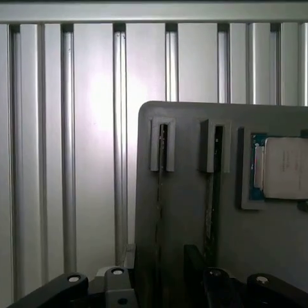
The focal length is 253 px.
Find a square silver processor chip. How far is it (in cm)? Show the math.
Location: (291, 168)
Endpoints: (289, 199), (292, 137)
Span in pixels = sqrt((292 - 289)**2 + (199 - 137)**2) = 62 px
Actual span ~ 4.3 cm
Distance from the camera = focal length * actual span / span in pixels = 253 * 4.3 / 62 = 17.5 cm
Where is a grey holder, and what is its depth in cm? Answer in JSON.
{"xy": [184, 215], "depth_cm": 18.5}
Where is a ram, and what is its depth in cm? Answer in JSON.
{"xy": [161, 192], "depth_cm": 18.2}
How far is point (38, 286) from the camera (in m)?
0.192
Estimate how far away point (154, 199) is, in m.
0.184
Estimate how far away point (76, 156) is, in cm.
19.1
